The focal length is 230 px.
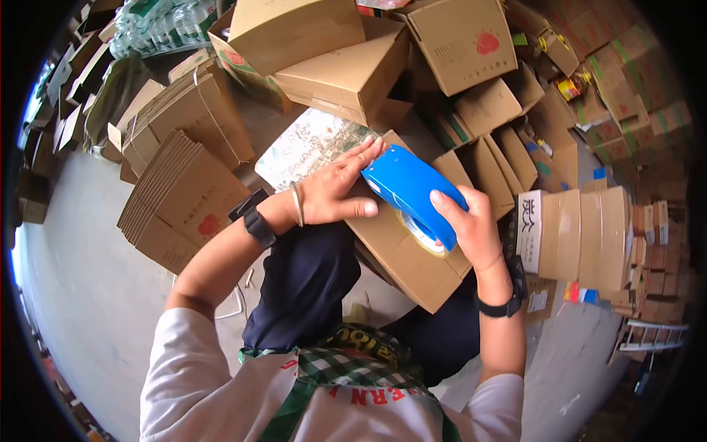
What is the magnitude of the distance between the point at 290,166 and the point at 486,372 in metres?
0.618

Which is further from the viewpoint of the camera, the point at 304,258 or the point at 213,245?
the point at 304,258

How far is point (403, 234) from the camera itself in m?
0.336

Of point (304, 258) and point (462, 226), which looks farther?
point (304, 258)

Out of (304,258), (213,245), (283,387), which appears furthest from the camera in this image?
(304,258)

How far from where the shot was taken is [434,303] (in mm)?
333

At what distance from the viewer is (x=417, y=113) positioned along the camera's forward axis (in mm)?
826

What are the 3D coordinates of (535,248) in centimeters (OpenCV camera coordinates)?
(56.1, 9.9, 55.1)

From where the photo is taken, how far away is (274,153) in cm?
56.1

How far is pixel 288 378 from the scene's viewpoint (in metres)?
0.200

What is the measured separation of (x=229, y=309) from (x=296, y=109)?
31.04 inches

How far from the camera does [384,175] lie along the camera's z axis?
26.8 cm

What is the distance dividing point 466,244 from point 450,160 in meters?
0.489

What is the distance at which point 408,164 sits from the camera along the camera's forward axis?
0.269 metres

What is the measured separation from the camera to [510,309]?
221mm

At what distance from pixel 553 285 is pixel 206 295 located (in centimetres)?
103.0

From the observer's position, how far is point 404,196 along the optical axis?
0.261m

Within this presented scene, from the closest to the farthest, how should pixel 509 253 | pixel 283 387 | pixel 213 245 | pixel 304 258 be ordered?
pixel 283 387, pixel 213 245, pixel 304 258, pixel 509 253

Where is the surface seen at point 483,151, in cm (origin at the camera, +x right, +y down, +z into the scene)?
(41.7, -22.0, 65.5)

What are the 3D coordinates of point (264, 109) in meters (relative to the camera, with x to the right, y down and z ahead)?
(-0.360, -0.415, 0.751)

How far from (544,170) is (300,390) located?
3.926 ft

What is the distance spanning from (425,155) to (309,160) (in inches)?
20.10
